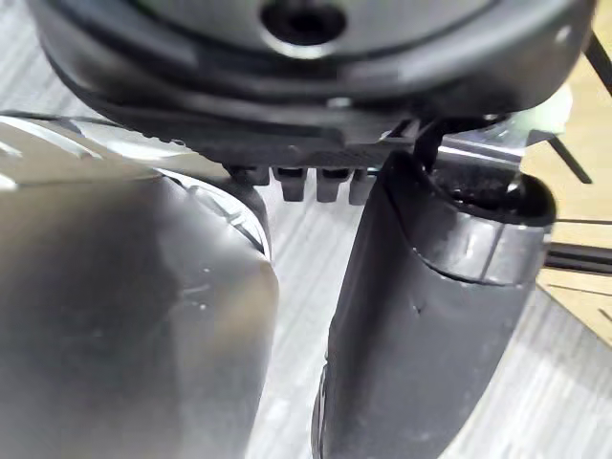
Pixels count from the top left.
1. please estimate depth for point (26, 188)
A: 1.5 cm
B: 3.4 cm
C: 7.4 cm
C
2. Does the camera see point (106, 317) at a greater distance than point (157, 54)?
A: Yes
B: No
A
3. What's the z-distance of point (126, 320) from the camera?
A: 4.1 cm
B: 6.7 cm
B
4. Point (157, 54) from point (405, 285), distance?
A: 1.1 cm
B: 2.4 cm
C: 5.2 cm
C
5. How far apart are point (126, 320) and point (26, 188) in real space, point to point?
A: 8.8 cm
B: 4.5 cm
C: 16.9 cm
B
